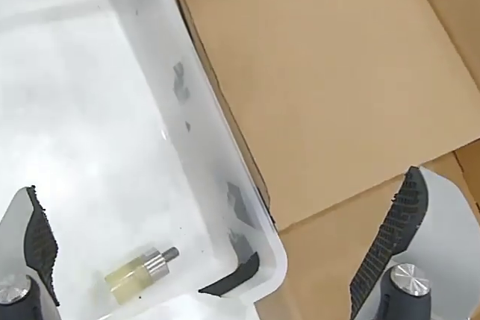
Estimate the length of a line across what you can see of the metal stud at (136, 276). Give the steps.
Real span ≈ 5.8 cm
Edges: (111, 292), (177, 250)
Apparent span = √((177 − 111)² + (292 − 250)²) = 78 px
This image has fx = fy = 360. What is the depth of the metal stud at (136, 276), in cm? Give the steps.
Distance from the camera = focal length × real span ÷ apparent span = 360 × 5.8 ÷ 78 = 26.8 cm
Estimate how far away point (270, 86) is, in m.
0.301
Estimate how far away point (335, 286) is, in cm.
34.4
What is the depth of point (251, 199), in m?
0.237
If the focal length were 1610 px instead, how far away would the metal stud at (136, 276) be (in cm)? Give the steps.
Distance from the camera = focal length × real span ÷ apparent span = 1610 × 5.8 ÷ 78 = 119.7 cm
